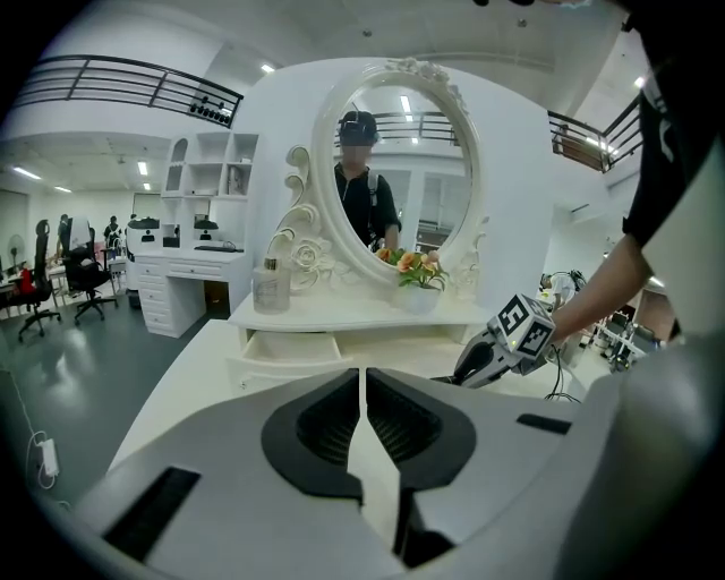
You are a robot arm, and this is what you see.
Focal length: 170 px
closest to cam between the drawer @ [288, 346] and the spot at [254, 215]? the drawer @ [288, 346]
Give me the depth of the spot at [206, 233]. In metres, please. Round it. roughly 1.67 m
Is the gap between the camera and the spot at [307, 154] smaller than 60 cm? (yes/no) yes
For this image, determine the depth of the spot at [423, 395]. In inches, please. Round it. roughly 3 in
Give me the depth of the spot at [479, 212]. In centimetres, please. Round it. roughly 46 cm
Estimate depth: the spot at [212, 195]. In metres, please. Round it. roughly 1.14 m
